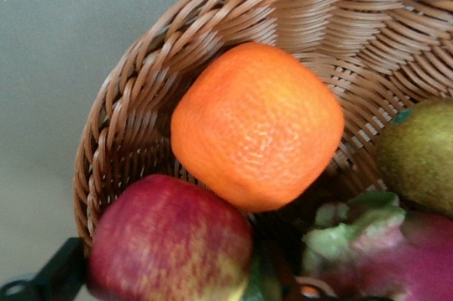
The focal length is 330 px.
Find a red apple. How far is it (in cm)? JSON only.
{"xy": [167, 252], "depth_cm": 12.1}
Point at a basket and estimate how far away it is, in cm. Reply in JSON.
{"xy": [112, 135], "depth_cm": 14.7}
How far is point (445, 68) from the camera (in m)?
0.150
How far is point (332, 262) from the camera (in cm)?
13.9
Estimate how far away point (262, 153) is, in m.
0.126
